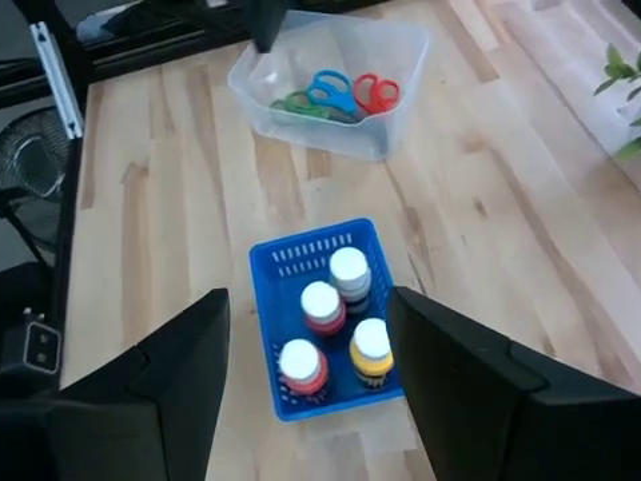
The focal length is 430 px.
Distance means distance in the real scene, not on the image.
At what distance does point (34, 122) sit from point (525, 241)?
1148 millimetres

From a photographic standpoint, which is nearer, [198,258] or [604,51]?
[198,258]

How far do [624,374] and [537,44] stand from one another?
1.303 feet

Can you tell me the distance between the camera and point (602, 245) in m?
0.424

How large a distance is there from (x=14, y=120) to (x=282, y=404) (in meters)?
1.123

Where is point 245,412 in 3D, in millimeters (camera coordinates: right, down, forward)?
(-67, 151, 378)

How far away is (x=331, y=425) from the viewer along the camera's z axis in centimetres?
36.7

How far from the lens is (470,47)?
22.43 inches

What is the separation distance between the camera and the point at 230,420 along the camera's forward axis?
37.6cm

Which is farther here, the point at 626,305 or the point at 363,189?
the point at 363,189

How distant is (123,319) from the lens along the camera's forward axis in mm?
431

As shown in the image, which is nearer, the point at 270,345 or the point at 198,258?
the point at 270,345

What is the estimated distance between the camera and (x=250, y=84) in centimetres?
56.8

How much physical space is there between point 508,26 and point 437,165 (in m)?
0.245

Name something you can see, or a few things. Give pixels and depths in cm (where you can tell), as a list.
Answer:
- blue scissors (326, 91): 54.5 cm
- transparent bin (393, 60)

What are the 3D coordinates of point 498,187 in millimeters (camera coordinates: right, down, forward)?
(182, -54, 465)

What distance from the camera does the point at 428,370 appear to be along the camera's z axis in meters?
0.093

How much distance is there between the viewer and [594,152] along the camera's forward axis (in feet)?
1.556
